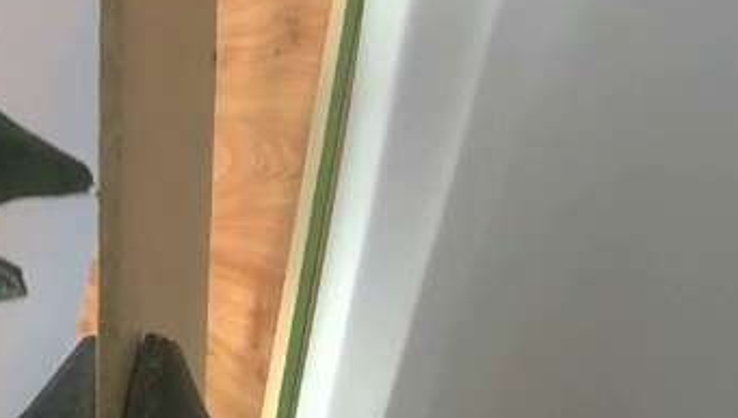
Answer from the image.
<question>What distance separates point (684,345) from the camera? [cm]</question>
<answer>Estimated at 33.1 centimetres.</answer>
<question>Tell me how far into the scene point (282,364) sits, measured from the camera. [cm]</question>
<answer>Close to 49.7 centimetres.</answer>
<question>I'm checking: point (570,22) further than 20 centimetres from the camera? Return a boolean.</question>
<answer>true</answer>
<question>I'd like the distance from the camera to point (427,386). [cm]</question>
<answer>Roughly 42.4 centimetres.</answer>
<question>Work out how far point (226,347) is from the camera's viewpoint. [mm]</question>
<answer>The depth is 586 millimetres.</answer>
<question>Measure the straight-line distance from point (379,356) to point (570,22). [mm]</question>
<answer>Around 171 millimetres.</answer>
